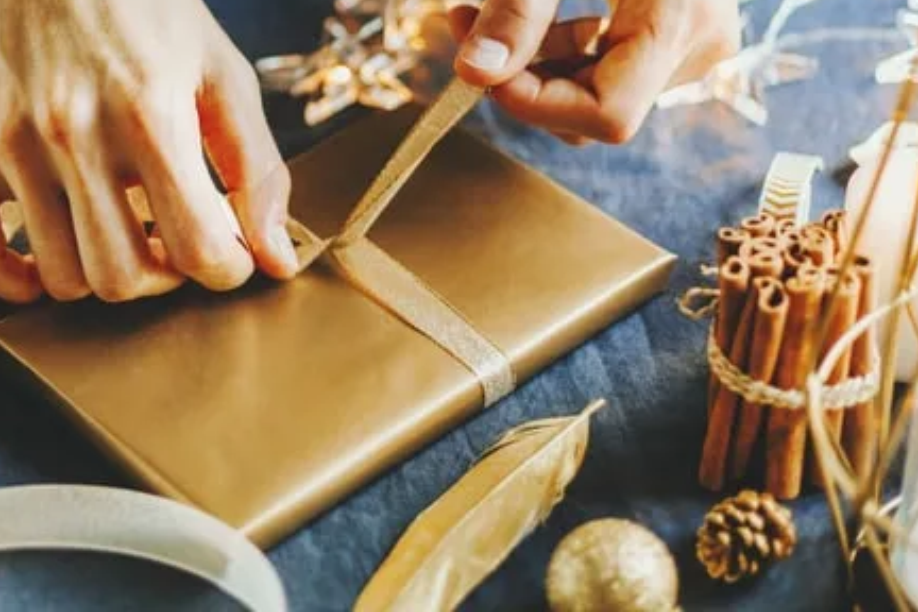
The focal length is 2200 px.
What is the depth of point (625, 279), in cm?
89.9
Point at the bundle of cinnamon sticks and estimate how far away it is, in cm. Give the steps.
Position in the image: (785, 349)
Endpoints: (766, 489), (800, 228)
Size in the image = √((800 - 766)² + (489 - 228)²) = 263 px
Physical size ≈ 9.7 cm
Distance from the camera = focal length · physical size / size in the image = 2200 · 9.7 / 263 = 81.1 cm
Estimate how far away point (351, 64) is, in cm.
105.3
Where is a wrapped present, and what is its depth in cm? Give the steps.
Position in the image: (341, 328)
Endpoints: (86, 430), (621, 226)
Size in the image = √((621 - 86)² + (430 - 226)²) = 573 px
Physical size ≈ 22.9 cm
Distance from the camera = focal length · physical size / size in the image = 2200 · 22.9 / 573 = 87.9 cm
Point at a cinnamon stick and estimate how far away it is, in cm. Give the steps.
Position in the image: (793, 379)
Endpoints: (778, 498), (806, 266)
Size in the image = √((806 - 778)² + (498 - 266)²) = 234 px
Physical size ≈ 8.6 cm
Distance from the camera = focal length · physical size / size in the image = 2200 · 8.6 / 234 = 80.9 cm
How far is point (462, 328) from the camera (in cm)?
87.9
